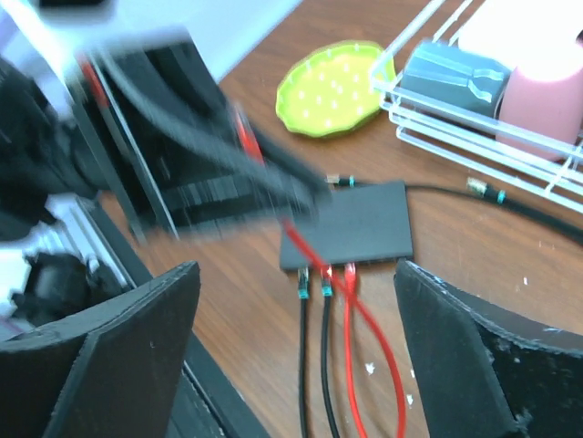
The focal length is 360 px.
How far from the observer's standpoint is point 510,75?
0.352 metres

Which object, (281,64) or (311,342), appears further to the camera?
(281,64)

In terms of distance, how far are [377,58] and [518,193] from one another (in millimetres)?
309

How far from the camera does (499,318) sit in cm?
8.5

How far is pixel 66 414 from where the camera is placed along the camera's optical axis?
0.066 metres

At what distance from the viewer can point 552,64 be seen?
313 mm

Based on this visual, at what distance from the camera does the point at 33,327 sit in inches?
16.03

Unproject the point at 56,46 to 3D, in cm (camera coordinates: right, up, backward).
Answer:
(-11.2, 8.3, -16.4)

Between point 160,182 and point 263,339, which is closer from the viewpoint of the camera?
point 160,182

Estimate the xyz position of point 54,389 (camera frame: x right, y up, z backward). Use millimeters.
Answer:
(-43, -29, -62)

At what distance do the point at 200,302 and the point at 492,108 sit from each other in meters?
0.427

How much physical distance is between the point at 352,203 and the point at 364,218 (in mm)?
28

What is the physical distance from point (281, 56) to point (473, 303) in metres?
0.696

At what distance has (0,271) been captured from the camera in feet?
1.270

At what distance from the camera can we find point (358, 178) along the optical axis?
0.489m

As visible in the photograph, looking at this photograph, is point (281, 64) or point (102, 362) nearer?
point (102, 362)

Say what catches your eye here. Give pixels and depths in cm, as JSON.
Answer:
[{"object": "switch", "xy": [355, 224], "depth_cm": 42.9}]

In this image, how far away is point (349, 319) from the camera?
0.399 meters
